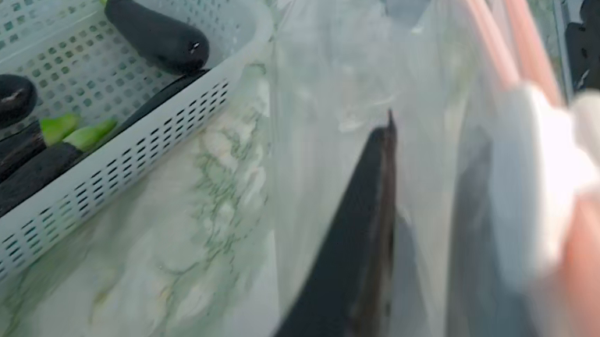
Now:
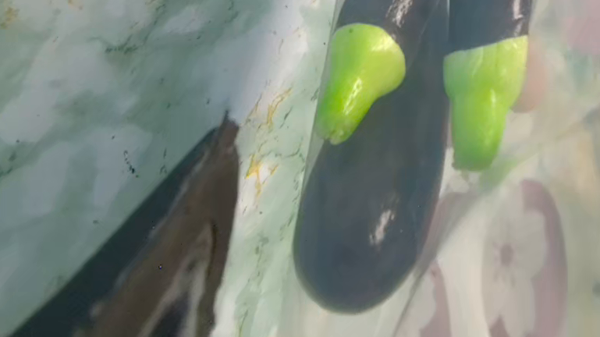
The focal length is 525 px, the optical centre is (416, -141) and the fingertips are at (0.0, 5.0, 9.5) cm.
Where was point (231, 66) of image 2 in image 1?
[241, 333]
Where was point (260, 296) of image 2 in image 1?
out of view
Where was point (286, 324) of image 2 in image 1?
out of view
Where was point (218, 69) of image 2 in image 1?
out of view
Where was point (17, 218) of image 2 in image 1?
out of view
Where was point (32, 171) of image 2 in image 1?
out of view
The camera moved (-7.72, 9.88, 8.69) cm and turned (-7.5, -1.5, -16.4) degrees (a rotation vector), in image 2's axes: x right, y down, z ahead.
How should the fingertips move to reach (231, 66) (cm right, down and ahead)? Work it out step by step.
Match in image 1: (241, 333)
Lens distortion: small, but non-square pixels can throw off triangulation
Depth: about 32.8 cm
Right of the camera: about -11.6 cm
Down from the camera: about 12.2 cm
From the fingertips = (right, down, depth) - fingertips = (-11.6, 12.2, 32.8) - (0.0, 5.0, 9.5) = (-11.6, 7.2, 23.3) cm
Between the fingers? no
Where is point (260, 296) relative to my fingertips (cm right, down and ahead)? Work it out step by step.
Match in image 1: out of view, so can't triangulate
Depth: about 25.7 cm
Right of the camera: about -7.7 cm
Down from the camera: about 20.1 cm
From the fingertips = (right, down, depth) - fingertips = (-7.7, 20.1, 25.7) - (0.0, 5.0, 9.5) = (-7.7, 15.1, 16.2) cm
Between the fingers? no
